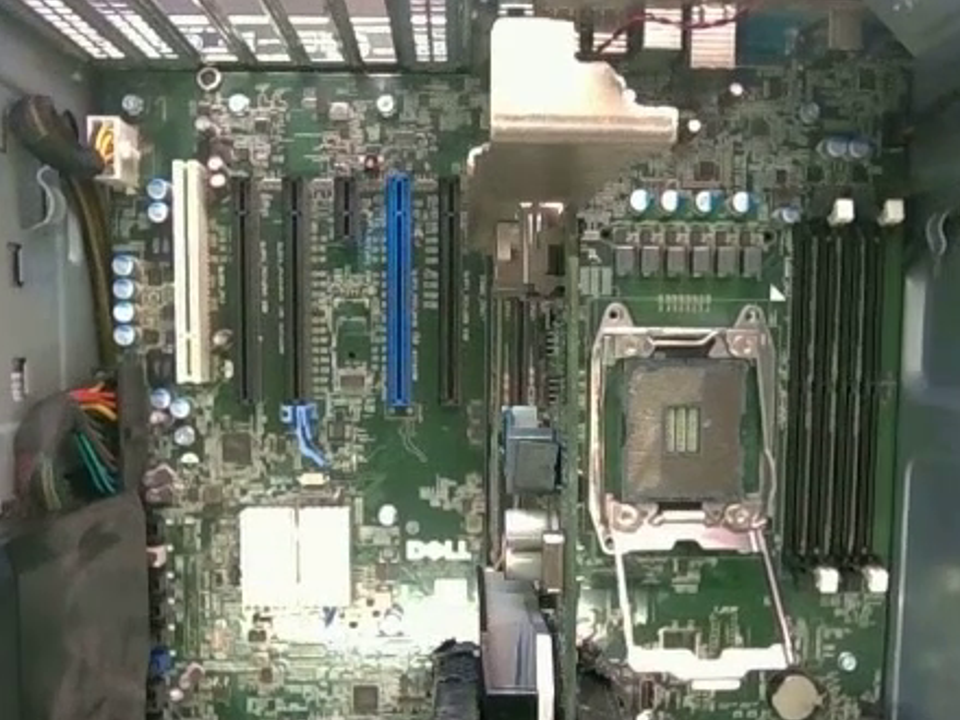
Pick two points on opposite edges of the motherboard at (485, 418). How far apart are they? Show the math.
True size ≈ 30.3 cm
Opposite edges: (154, 428), (893, 406)
Apparent size = √((893 − 154)² + (428 − 406)²) = 739 px
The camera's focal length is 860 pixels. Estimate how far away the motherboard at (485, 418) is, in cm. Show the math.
Distance from the camera = focal length × true size / apparent size = 860 × 30.3 / 739 = 35.3 cm
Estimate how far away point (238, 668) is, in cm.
35.7
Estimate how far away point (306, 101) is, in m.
0.339
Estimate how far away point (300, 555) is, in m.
0.350
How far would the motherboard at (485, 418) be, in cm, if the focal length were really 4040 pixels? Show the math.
Distance from the camera = focal length × true size / apparent size = 4040 × 30.3 / 739 = 165.6 cm
